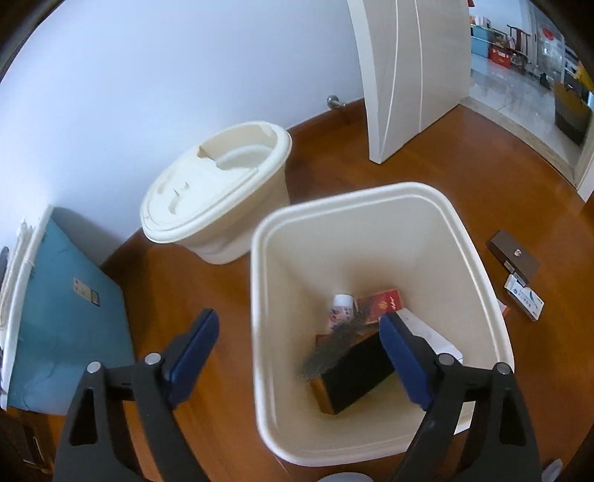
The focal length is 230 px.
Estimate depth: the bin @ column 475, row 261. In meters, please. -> 0.154
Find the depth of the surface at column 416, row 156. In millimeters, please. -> 594
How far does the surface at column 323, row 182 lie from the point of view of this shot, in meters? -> 0.614
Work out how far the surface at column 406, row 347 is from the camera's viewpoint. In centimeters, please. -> 8.2
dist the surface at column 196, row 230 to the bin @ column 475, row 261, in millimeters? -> 386
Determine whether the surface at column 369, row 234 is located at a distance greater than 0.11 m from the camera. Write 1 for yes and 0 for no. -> 1
